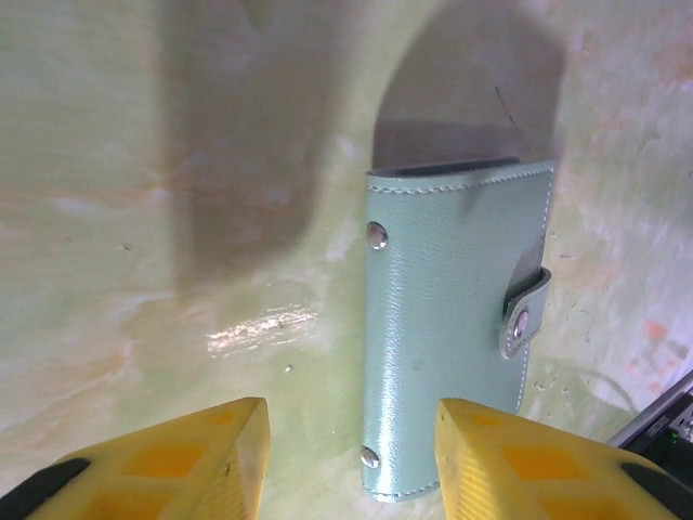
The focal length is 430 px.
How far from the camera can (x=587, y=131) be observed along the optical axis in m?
0.18

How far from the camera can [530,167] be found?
13.1 centimetres

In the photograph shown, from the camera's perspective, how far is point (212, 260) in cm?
9.8

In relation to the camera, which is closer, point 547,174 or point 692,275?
point 547,174

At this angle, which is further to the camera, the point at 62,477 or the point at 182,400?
the point at 182,400

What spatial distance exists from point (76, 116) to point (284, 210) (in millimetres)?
47

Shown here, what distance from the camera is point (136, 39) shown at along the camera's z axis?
0.08 metres

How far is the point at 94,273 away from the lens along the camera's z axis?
3.30 inches

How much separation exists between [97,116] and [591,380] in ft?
0.96

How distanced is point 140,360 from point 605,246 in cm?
22.9

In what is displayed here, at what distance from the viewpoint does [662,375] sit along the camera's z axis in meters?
0.37

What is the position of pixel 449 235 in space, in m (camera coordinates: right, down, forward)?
(0.028, -0.006, 0.115)

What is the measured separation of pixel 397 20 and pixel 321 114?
0.03m

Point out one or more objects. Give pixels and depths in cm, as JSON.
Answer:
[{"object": "card holder", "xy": [455, 336], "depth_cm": 12.9}]

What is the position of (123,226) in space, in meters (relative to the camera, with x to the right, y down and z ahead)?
(-0.045, -0.007, 0.085)

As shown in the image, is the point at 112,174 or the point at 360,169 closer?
the point at 112,174

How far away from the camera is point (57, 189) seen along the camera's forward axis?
7.7 centimetres

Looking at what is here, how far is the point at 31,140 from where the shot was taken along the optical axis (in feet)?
0.24
